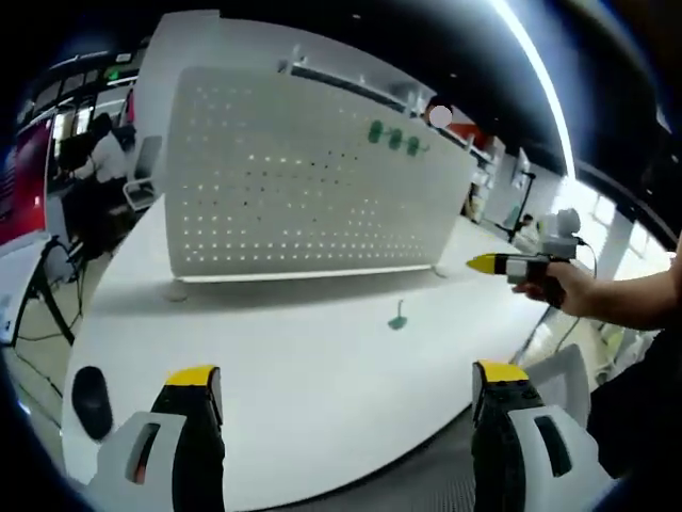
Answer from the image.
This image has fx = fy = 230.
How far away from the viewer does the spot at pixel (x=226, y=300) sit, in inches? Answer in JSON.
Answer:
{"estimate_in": 13.8}
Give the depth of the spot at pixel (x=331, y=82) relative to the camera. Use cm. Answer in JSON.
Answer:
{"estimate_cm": 195.1}
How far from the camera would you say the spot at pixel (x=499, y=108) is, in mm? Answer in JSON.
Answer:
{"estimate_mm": 2564}
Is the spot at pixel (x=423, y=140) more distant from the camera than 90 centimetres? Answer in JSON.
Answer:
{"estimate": false}
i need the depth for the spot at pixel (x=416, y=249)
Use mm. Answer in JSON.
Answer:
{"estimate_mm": 599}
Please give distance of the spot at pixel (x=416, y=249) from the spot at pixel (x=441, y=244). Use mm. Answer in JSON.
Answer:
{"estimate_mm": 118}
